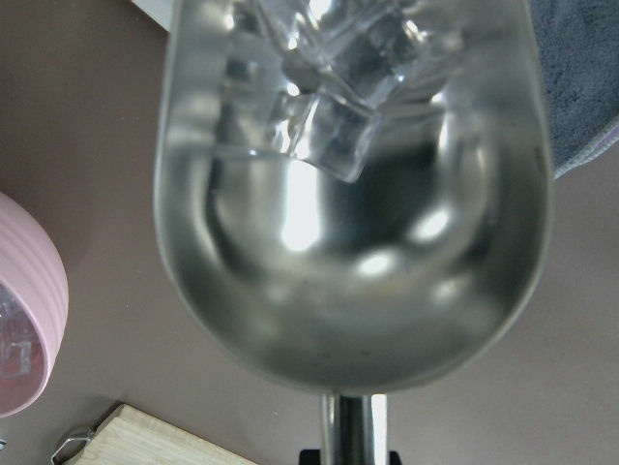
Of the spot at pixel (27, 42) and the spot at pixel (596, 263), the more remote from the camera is the spot at pixel (596, 263).
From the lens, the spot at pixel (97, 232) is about 34.7 cm away.
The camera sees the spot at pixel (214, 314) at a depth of 18.9 cm.
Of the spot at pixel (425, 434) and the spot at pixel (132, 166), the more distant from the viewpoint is the spot at pixel (425, 434).
